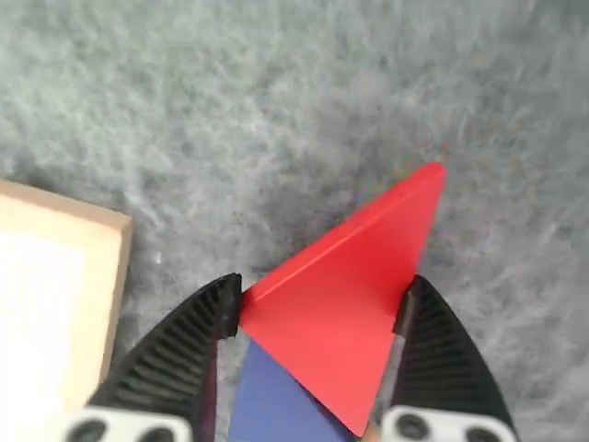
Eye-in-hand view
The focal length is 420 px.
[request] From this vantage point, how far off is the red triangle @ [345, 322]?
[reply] roughly 124 mm
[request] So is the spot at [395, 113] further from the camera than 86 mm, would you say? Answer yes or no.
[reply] yes
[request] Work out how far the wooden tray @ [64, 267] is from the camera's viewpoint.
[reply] roughly 130 mm
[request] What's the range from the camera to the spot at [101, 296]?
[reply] roughly 133 mm
